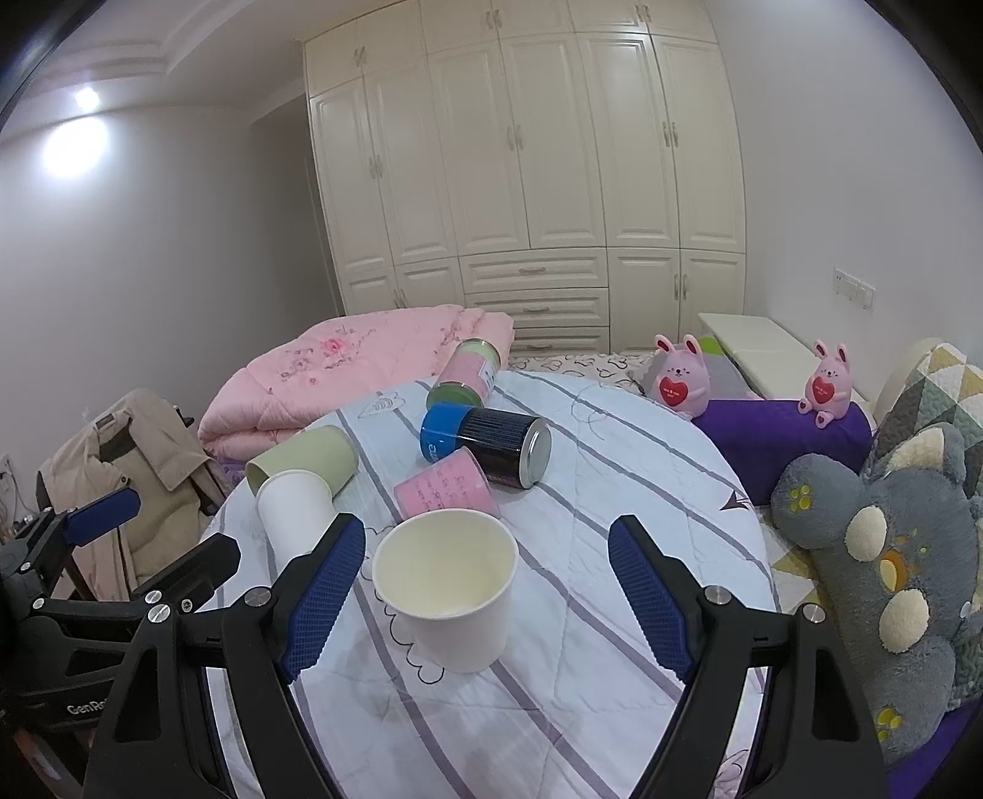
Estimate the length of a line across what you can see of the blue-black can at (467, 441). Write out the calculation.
True size ≈ 12.2 cm
Endpoints: (420, 434), (549, 455)
Apparent size = √((549 − 420)² + (455 − 434)²) = 131 px
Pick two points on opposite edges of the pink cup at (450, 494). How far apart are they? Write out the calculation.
True size ≈ 6.8 cm
Endpoints: (402, 514), (487, 479)
Apparent size = √((487 − 402)² + (514 − 479)²) = 92 px
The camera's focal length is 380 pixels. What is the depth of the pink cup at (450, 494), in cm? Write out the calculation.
Depth = focal length × true size / apparent size = 380 × 6.8 / 92 = 28.1 cm
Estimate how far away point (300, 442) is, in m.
0.34
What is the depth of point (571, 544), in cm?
27.4
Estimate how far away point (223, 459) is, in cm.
107.0
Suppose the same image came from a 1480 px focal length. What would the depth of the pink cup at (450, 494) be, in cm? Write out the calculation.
Depth = focal length × true size / apparent size = 1480 × 6.8 / 92 = 109.4 cm
